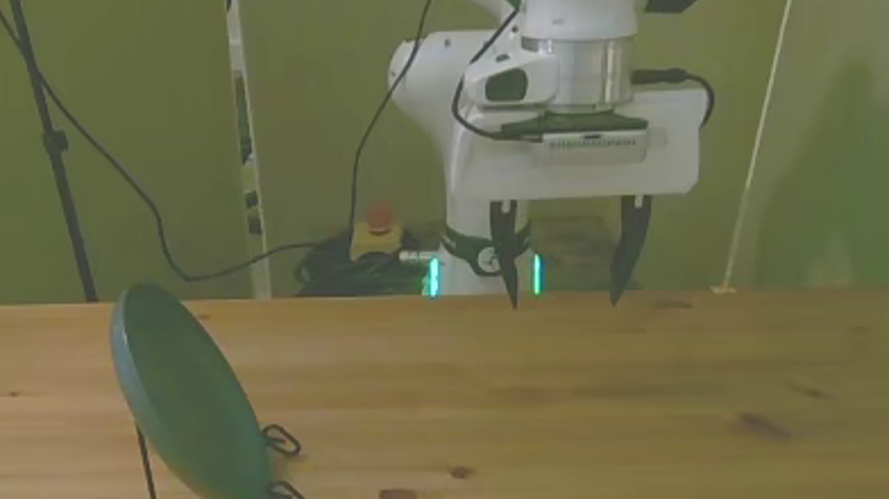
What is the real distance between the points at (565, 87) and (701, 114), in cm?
12.3
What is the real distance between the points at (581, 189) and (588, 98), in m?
0.080
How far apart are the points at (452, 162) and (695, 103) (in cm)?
19.2
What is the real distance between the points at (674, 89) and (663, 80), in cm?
1.3
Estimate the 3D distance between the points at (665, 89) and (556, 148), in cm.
9.2
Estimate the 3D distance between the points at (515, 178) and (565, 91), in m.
0.080
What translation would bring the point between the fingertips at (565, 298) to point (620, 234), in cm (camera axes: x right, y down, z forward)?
3.6, -5.0, -4.0
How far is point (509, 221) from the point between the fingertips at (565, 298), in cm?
9.3
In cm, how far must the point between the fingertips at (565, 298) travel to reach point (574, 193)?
10.0
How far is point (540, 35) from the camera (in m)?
0.647
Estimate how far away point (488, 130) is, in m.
0.687
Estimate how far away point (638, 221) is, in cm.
72.6
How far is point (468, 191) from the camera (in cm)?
71.3
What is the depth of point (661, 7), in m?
0.719
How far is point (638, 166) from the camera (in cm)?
69.8
